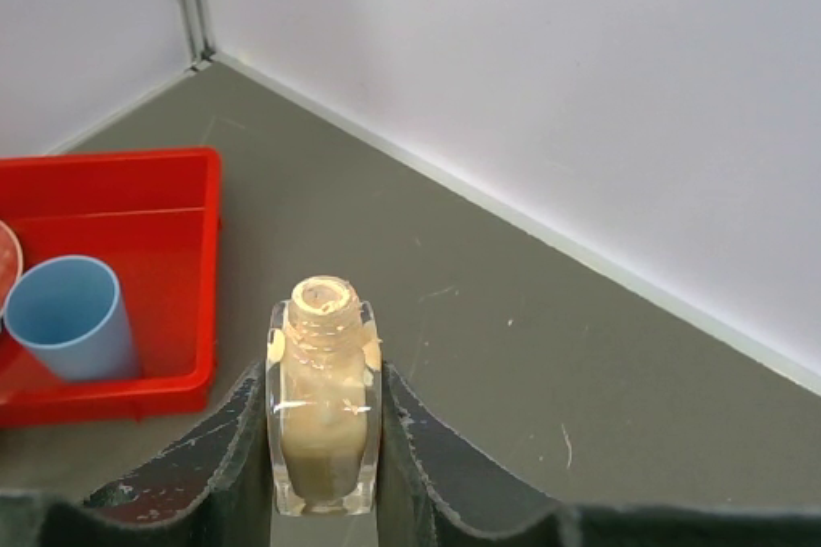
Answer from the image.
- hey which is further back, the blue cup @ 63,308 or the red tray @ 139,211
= red tray
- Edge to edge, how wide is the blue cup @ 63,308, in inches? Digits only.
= 3.3
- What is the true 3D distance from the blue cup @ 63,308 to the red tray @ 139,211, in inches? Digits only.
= 8.5
